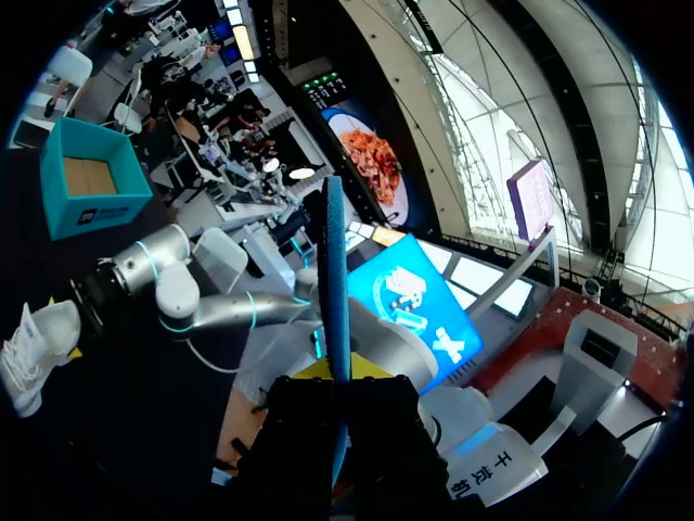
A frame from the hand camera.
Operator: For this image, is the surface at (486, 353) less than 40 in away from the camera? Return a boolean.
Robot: False
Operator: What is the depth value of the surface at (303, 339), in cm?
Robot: 376.7 cm.
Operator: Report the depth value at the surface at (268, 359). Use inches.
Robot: 91.8 in.
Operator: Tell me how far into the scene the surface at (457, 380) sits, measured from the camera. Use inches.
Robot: 81.1 in.
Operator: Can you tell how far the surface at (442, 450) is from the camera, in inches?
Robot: 13.0 in.
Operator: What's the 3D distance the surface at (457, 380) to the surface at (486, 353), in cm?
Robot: 44.4 cm.
